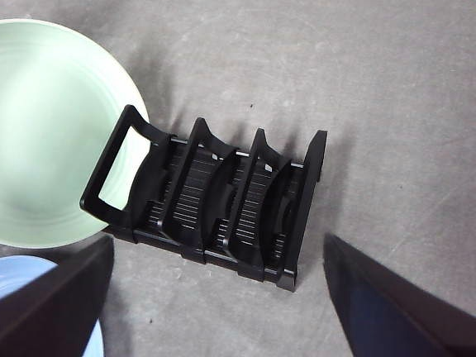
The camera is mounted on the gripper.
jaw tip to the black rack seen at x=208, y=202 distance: 222 millimeters
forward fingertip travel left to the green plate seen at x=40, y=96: 242 millimeters
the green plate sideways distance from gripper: 166 millimeters to the left
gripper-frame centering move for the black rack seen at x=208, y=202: 9 millimeters to the left and 91 millimeters down
